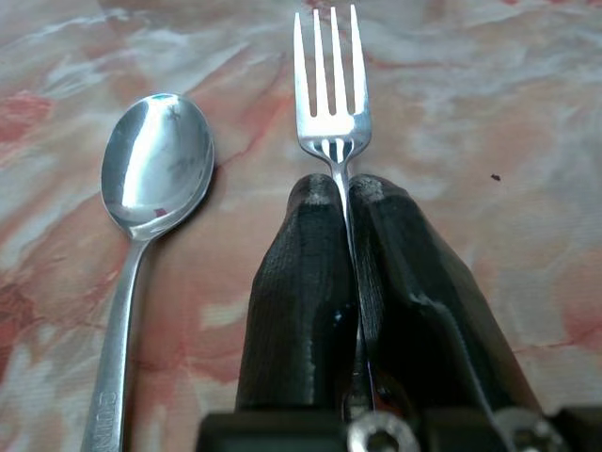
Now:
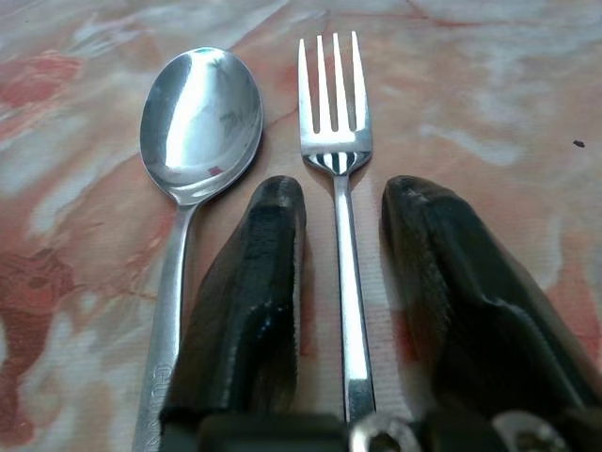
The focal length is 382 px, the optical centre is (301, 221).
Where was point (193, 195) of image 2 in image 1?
[148, 231]
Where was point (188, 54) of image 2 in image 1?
[146, 100]
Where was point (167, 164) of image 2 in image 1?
[124, 203]
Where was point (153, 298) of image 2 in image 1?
[105, 328]
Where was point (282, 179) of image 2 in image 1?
moved
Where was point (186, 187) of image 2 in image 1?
[141, 225]
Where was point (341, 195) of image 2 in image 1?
moved
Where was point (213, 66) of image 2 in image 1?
[168, 111]
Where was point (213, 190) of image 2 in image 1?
[166, 227]
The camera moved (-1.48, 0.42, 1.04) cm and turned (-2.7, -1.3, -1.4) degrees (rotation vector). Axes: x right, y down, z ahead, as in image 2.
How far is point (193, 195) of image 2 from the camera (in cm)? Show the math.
Same point in image 1: (148, 231)
Lens distortion: small
Corrected for the turn = (148, 231) rotated by (2.7, 1.3, 1.4) degrees = (158, 209)
Parallax in x = 158 - 193 = -35 px
Pixels from centre = 158 - 301 = -143 px
Depth = (focal length × move right - pixels from centre × move ahead) / parallax = (382 × (-1.48) - (-143) × 1.04) / (-35) = (-565.36 - (-148.72)) / (-35) = -416.64 / (-35) = 11.9 cm
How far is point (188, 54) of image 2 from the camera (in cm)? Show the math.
Same point in image 1: (146, 100)
Lens distortion: small
Corrected for the turn = (146, 100) rotated by (2.7, 1.3, 1.4) degrees = (157, 77)
Parallax in x = 157 - 188 = -31 px
Pixels from centre = 157 - 301 = -144 px
Depth = (focal length × move right - pixels from centre × move ahead) / parallax = (382 × (-1.48) - (-144) × 1.04) / (-31) = (-565.36 - (-149.76)) / (-31) = -415.6 / (-31) = 13.4 cm
